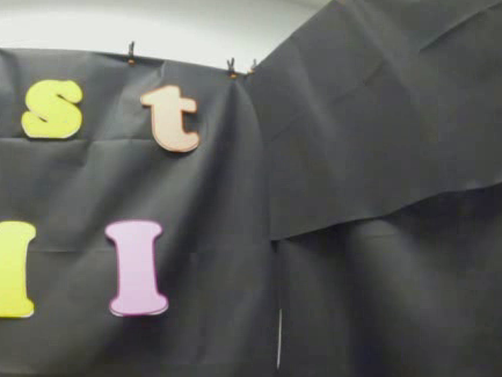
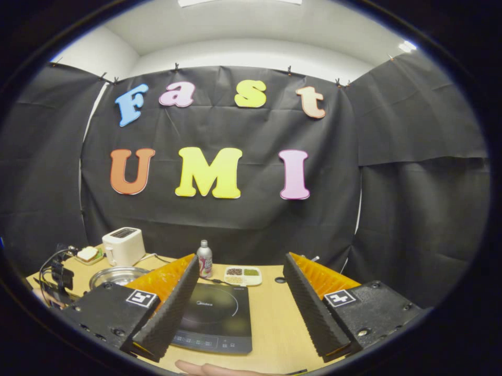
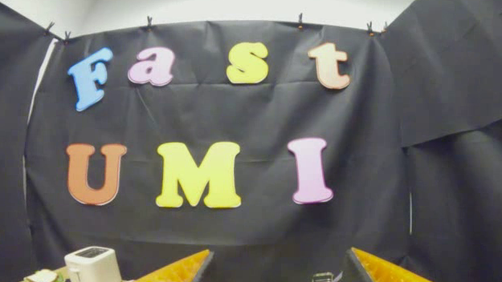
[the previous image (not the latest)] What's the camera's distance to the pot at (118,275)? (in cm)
Roughly 40.5 cm.
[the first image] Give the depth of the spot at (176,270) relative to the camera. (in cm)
Roughly 106.6 cm.
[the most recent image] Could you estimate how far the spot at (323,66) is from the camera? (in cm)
Roughly 121.9 cm.
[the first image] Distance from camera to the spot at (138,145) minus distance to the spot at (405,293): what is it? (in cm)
Roughly 42.8 cm.
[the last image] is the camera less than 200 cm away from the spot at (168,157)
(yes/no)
Yes.
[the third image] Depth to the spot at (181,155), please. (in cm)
Roughly 110.5 cm.
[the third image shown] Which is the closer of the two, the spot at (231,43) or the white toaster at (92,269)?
The white toaster at (92,269).
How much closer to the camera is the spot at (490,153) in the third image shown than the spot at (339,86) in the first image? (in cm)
50.4 cm.
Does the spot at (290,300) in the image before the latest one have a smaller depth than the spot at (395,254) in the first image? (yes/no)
Yes.
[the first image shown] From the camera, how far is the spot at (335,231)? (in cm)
Roughly 99.5 cm.
